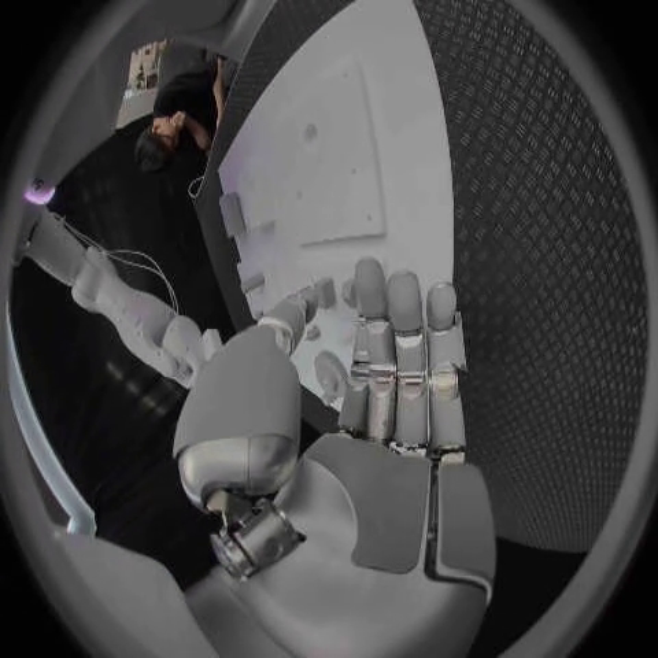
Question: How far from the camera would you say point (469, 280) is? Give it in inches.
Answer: Its depth is about 4.1 in.

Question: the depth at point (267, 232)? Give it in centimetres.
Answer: I'd estimate 23.9 cm.

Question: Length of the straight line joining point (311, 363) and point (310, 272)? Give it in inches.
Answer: They're about 5.1 in apart.

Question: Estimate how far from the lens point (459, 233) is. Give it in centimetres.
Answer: The camera is 9.8 cm from point (459, 233).

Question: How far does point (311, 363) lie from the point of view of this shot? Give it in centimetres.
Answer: It's about 29.1 cm away.

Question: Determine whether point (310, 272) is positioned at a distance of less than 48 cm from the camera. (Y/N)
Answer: Y

